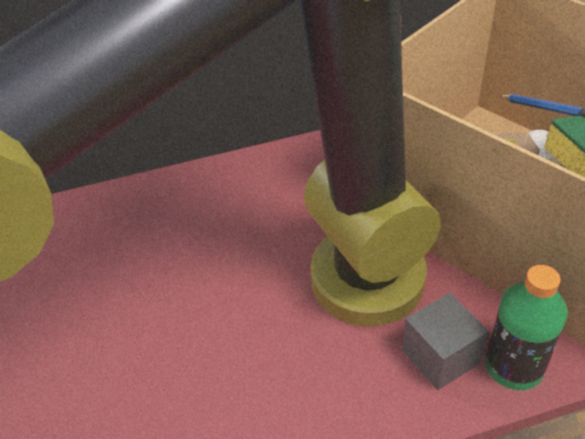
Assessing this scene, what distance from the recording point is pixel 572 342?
79.1 centimetres

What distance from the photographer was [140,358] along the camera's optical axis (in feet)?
2.652

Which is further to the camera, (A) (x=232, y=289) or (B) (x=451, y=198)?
(A) (x=232, y=289)

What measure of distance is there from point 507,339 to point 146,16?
483 millimetres

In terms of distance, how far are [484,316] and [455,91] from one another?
356 millimetres

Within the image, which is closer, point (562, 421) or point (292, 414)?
point (292, 414)

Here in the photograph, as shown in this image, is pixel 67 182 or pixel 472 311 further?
pixel 67 182

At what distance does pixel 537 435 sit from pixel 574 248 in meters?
1.103

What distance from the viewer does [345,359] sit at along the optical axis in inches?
31.16

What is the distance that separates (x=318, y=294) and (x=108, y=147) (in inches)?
24.23

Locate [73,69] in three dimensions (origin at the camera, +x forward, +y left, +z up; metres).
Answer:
(0.417, 0.132, 0.091)

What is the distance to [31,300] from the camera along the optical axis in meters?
0.877

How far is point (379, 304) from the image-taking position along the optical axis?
0.800 metres

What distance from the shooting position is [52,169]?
1.451 ft

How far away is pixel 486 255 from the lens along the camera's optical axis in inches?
32.30

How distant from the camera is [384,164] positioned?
2.195ft

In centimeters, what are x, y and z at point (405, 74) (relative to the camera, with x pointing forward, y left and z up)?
(87.6, -14.3, 18.4)
